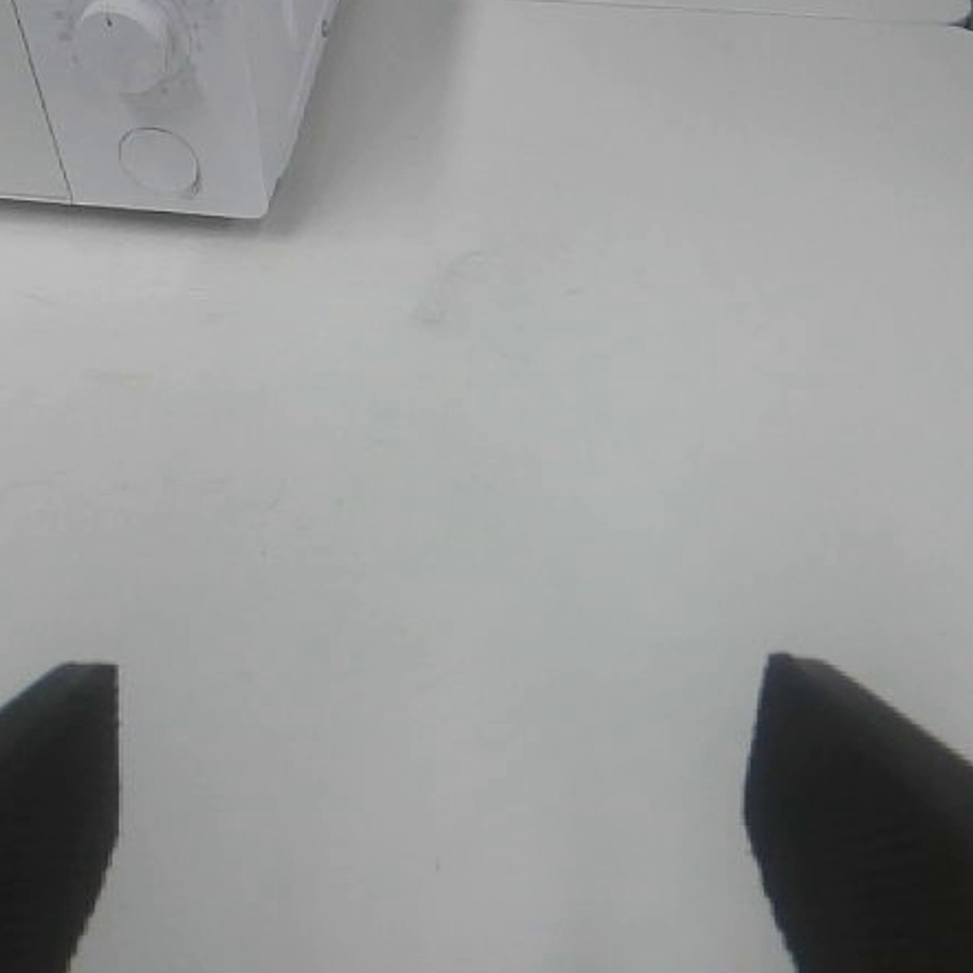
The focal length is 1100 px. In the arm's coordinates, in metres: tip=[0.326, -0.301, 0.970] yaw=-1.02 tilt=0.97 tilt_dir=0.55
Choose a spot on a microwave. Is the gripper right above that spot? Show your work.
Microwave: at (75, 86)
Going straight down, the gripper lands: below the image
Error right in the image ≈ -0.143 m
Error up in the image ≈ 0.353 m
Image right, in the arm's axes = (cos(yaw), sin(yaw)) = (cos(-1.02), sin(-1.02)) = (0.523, -0.852)
Image up, in the arm's axes = (-sin(yaw), cos(yaw)) = (0.852, 0.523)
Move = error right × image right + error up × image up = -0.143 × (0.523, -0.852) + 0.353 × (0.852, 0.523) = (0.226, 0.306) m
Target = tip + move = (0.326, -0.301) + (0.226, 0.306) = (0.552, 0.005) m
Length of the move = √(0.226² + 0.306²) = 0.380 m
Lined up (within 0.02 m)? 0.380 ≥ 0.02, so no
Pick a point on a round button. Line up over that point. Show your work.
Round button: at (159, 159)
Going straight down, the gripper lands: below the image
Error right in the image ≈ -0.113 m
Error up in the image ≈ 0.349 m
Image right, in the arm's axes = (cos(yaw), sin(yaw)) = (cos(-1.02), sin(-1.02)) = (0.523, -0.852)
Image up, in the arm's axes = (-sin(yaw), cos(yaw)) = (0.852, 0.523)
Move = error right × image right + error up × image up = -0.113 × (0.523, -0.852) + 0.349 × (0.852, 0.523) = (0.238, 0.279) m
Target = tip + move = (0.326, -0.301) + (0.238, 0.279) = (0.564, -0.022) m
Length of the move = √(0.238² + 0.279²) = 0.367 m
Lined up before moving (within 0.02 m)? 0.367 ≥ 0.02, so no
